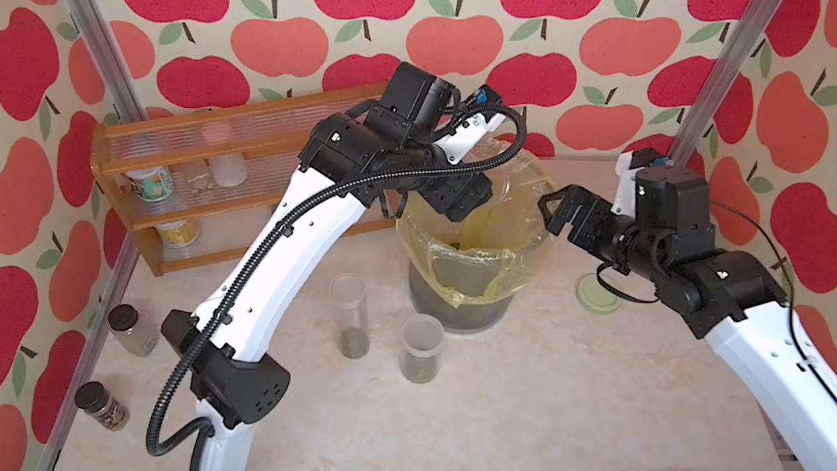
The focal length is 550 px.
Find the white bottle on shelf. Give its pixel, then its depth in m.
(228, 167), 0.967 m
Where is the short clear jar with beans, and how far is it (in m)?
(422, 349), 0.827 m
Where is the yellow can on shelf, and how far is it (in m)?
(178, 238), 1.044 m
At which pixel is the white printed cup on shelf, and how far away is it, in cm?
(152, 185), 93.0 cm
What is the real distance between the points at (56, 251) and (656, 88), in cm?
117.7
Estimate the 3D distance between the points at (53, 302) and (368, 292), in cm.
52.6
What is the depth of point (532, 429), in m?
0.86
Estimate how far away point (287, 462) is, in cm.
83.2
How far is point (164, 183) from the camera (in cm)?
94.4
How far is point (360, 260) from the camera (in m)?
1.06
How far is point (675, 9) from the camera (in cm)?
99.6
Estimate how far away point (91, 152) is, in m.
0.82
